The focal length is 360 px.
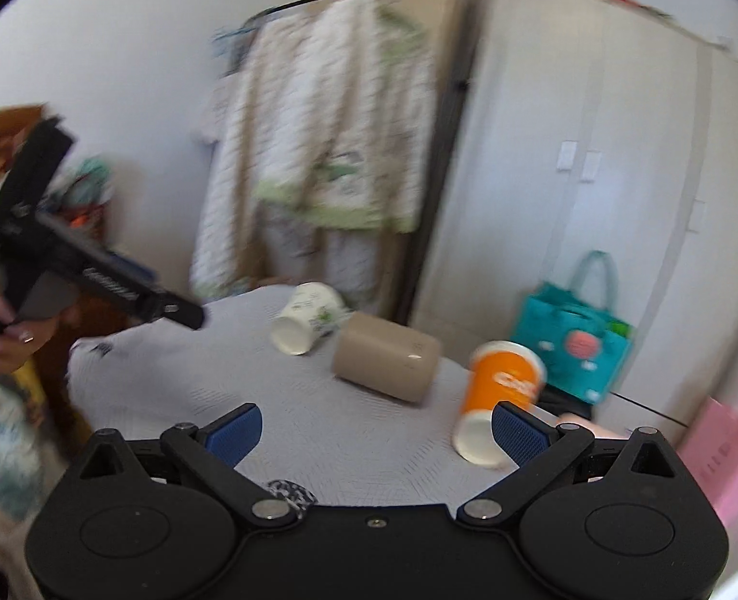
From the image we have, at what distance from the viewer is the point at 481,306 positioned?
1049 mm

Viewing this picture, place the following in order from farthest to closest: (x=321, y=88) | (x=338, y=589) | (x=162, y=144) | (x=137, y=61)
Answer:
1. (x=162, y=144)
2. (x=137, y=61)
3. (x=321, y=88)
4. (x=338, y=589)

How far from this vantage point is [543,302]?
2.657ft

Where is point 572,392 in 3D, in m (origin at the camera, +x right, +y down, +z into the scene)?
(0.517, 0.227, 0.782)

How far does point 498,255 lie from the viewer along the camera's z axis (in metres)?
0.994

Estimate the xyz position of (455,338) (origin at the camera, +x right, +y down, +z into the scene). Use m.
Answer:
(0.276, 0.122, 1.109)

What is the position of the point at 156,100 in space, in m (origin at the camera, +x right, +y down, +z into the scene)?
(-0.812, -0.782, 1.039)

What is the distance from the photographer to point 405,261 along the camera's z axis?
130.7 centimetres

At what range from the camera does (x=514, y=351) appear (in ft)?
1.265

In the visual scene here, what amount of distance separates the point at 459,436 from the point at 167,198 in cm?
143.6

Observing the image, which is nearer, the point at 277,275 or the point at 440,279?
the point at 440,279

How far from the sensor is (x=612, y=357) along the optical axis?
70.1 centimetres

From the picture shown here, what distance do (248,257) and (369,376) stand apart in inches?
48.63

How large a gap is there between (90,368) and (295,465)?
244mm

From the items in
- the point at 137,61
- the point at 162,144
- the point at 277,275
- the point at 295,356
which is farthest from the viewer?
the point at 277,275

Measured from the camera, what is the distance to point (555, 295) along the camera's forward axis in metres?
0.836

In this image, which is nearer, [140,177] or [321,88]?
[321,88]

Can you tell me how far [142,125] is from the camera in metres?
1.044

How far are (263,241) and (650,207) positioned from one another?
4.947 ft

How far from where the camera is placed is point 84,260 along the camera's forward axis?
0.141m

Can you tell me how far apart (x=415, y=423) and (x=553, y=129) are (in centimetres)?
90.3

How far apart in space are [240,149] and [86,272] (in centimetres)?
87.7

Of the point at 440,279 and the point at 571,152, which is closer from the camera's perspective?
the point at 571,152
